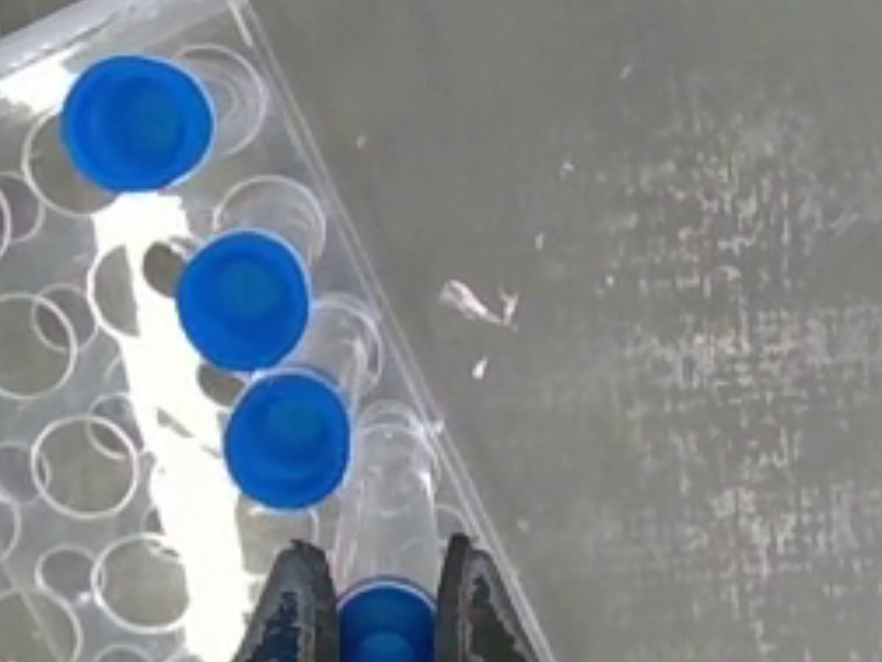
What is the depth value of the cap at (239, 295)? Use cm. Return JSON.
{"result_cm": 13.5}

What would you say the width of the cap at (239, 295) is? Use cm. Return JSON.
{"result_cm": 1.3}

